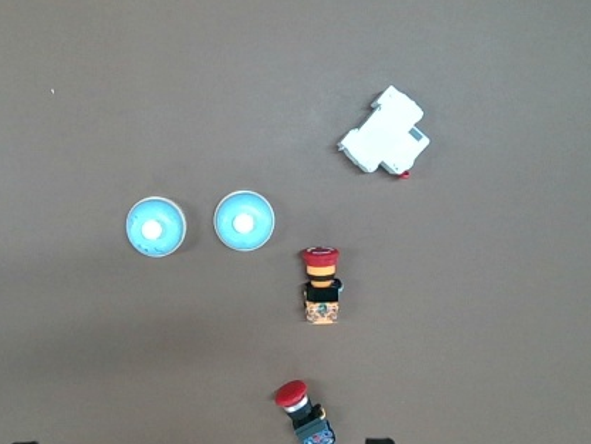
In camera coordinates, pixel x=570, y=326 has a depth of 61.7 cm.
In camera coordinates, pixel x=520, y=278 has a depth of 60.9 cm.
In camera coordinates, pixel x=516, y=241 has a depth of 60.5 cm.
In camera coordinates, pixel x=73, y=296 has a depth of 58.5 cm.
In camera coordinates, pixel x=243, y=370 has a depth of 60.3 cm.
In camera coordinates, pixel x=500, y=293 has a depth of 61.0 cm.
